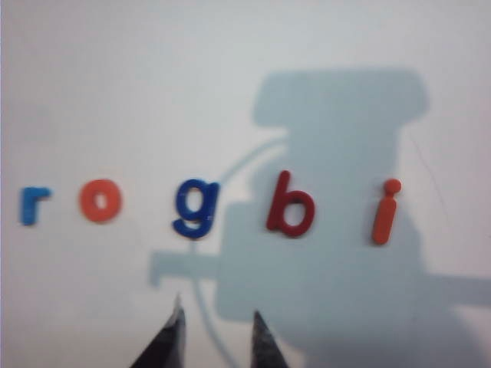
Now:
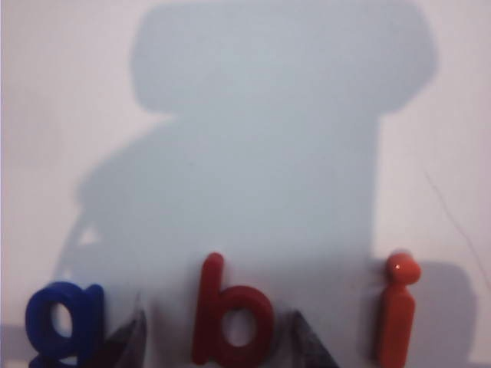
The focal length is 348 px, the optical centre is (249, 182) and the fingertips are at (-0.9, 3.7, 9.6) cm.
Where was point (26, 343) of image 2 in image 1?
[172, 211]
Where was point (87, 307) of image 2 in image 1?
[210, 192]
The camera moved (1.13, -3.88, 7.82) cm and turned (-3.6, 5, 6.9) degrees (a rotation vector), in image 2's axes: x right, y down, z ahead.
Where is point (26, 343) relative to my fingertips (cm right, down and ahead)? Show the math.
Match in image 1: (172, 211)
Lens distortion: small
With the camera's turn undone = (172, 211) rotated by (3.6, -5, -6.9) degrees = (143, 201)
Shift in y = 201 - 343 = -142 px
Pixels from centre = 201 - 182 = 19 px
Depth = (focal length * move down - pixels from centre * move ahead) / shift = (348 * (-3.88) - 19 * 7.82) / (-142) = (-1350.24 - 148.58) / (-142) = -1498.82 / (-142) = 10.6 cm
Right of the camera = (x - centre x) * depth / focal length = (26 - 249) * 10.6 / 348 = -6.8 cm
Down from the camera = (y - centre y) * depth / focal length = (343 - 182) * 10.6 / 348 = 4.9 cm
Offset = (right, down, depth) - fingertips = (-6.8, 4.9, 10.6) - (-0.9, 3.7, 9.6) = (-5.9, 1.2, 1.0) cm
Would closing now pinch that exact spot? no
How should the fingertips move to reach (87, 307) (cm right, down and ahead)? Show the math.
Match in image 1: (210, 192)
Lens distortion: small
With the camera's turn undone = (210, 192) rotated by (3.6, -5, -6.9) degrees = (179, 177)
Shift in y = 177 - 307 = -130 px
Pixels from centre = 177 - 182 = -5 px
Depth = (focal length * move down - pixels from centre * move ahead) / shift = (348 * (-3.88) - (-5) * 7.82) / (-130) = (-1350.24 - (-39.1)) / (-130) = -1311.14 / (-130) = 10.1 cm
Right of the camera = (x - centre x) * depth / focal length = (87 - 249) * 10.1 / 348 = -4.7 cm
Down from the camera = (y - centre y) * depth / focal length = (307 - 182) * 10.1 / 348 = 3.6 cm
Offset = (right, down, depth) - fingertips = (-4.7, 3.6, 10.1) - (-0.9, 3.7, 9.6) = (-3.8, -0.1, 0.5) cm
Would closing now pinch that exact spot? maybe
